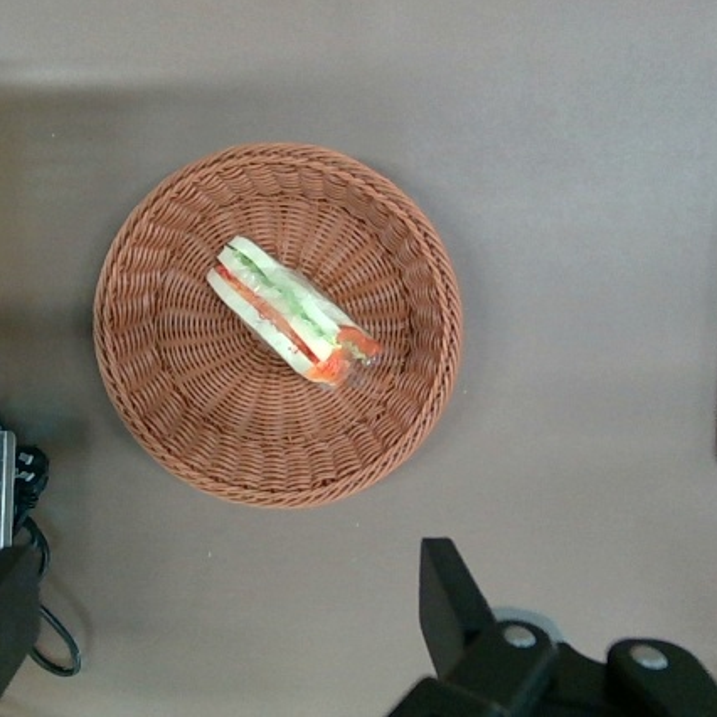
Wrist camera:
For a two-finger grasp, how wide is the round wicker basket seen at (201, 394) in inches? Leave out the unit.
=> 11
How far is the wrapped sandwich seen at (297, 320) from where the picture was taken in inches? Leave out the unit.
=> 18
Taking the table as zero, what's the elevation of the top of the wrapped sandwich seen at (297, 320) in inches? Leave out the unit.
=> 5
